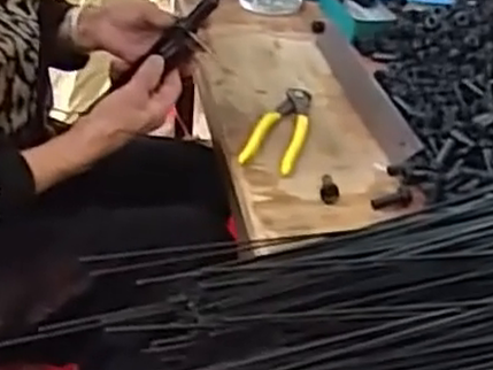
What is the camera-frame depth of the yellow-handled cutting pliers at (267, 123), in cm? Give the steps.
Edge pixels: (309, 92), (240, 164)
Physical span across the view ≈ 10.4 cm
Span in the image = √((309 − 240)² + (164 − 92)²) = 100 px
Focal length ≈ 820 px
Depth = focal length × physical span / span in the image = 820 × 10.4 / 100 = 85.3 cm
